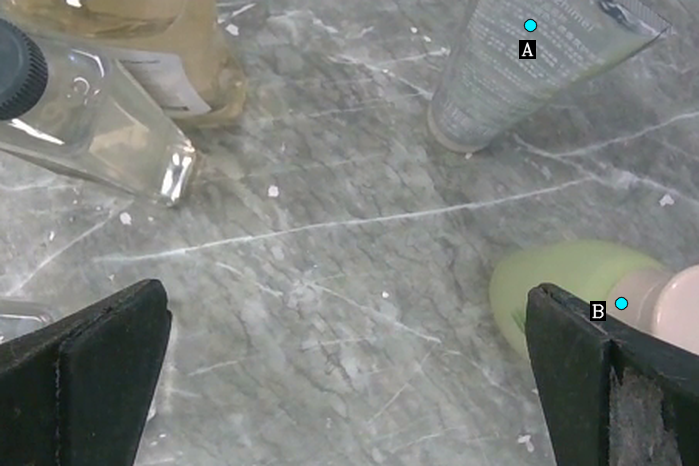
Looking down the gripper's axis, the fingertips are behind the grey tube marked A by 14.3 centimeters.
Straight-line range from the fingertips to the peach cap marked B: 14.8 centimeters.
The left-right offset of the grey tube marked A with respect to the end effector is 7.0 centimeters to the right.
